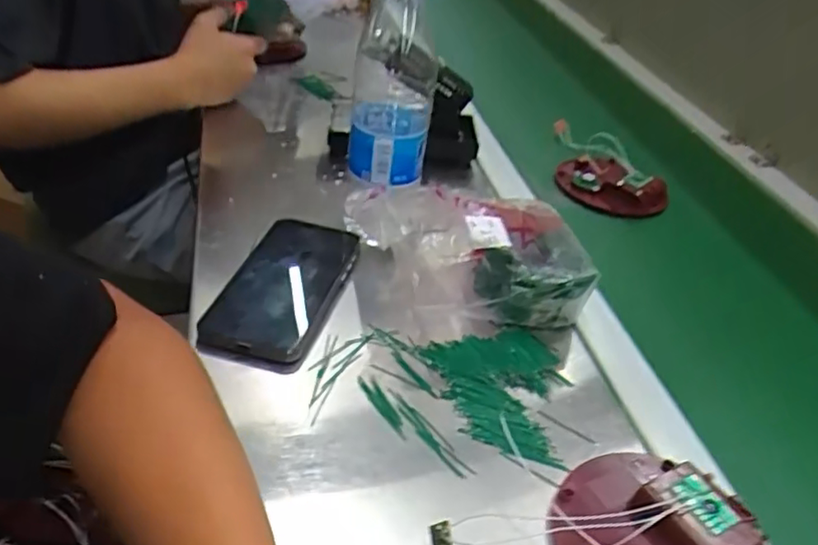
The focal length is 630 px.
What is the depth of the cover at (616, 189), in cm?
68.2
